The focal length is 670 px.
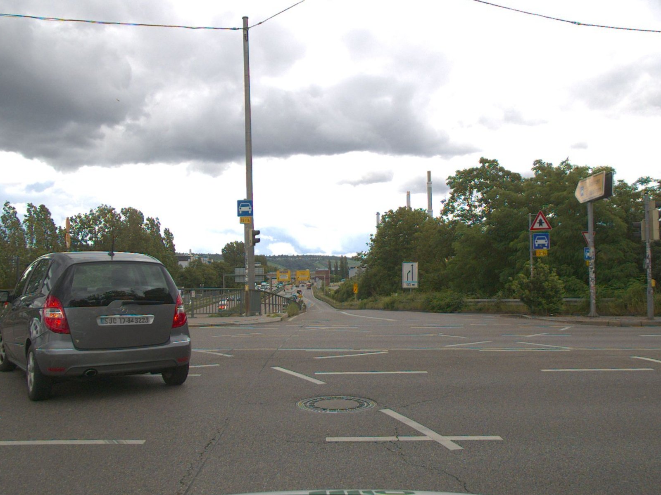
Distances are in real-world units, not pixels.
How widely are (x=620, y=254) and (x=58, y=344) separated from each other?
31.3 meters

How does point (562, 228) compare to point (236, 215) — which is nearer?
point (236, 215)

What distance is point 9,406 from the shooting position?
6.97m

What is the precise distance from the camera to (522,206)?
1600 inches

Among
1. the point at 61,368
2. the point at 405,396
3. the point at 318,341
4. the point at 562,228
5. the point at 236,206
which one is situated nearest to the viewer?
the point at 61,368

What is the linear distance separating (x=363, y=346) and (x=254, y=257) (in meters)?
15.8

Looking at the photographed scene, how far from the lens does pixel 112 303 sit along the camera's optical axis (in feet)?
22.9

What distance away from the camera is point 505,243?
131 feet

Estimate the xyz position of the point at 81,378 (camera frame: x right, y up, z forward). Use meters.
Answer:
(-2.53, -1.27, 6.77)

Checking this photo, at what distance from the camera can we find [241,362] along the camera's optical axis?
32.6 feet

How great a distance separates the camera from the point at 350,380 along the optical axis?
26.9 ft

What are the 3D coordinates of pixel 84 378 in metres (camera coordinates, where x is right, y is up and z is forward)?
(-2.50, -1.27, 6.77)

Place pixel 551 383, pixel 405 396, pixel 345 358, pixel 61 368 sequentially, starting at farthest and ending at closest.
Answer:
pixel 345 358, pixel 551 383, pixel 405 396, pixel 61 368

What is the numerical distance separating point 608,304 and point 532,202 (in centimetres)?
1092

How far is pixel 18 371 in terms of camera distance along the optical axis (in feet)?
29.8

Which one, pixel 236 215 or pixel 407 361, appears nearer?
pixel 407 361

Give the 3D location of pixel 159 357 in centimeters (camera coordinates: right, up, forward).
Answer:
(-180, -110, 699)

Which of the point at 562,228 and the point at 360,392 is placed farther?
the point at 562,228

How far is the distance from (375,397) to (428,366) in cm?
220

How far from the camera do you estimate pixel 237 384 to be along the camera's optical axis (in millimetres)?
8116

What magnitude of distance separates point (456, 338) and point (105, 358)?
28.6 feet

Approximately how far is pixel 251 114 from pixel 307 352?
18.3 metres

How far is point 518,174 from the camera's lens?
54.5m
